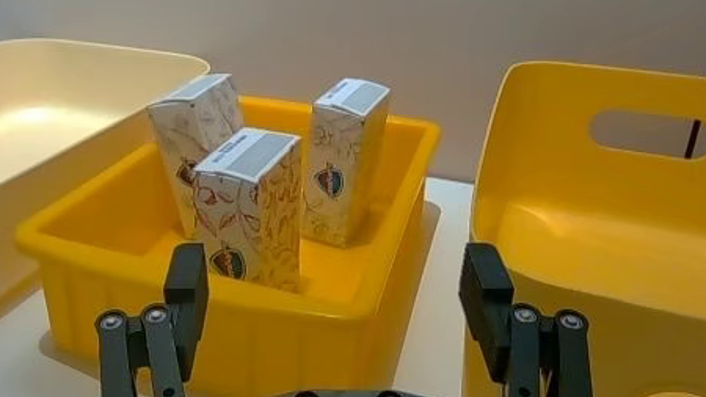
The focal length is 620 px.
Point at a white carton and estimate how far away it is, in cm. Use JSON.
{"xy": [349, 115], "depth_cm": 37.7}
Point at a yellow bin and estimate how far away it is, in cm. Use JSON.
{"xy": [673, 250], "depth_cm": 43.0}
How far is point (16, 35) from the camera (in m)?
0.659
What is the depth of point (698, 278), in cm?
40.2
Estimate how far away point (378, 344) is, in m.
0.309
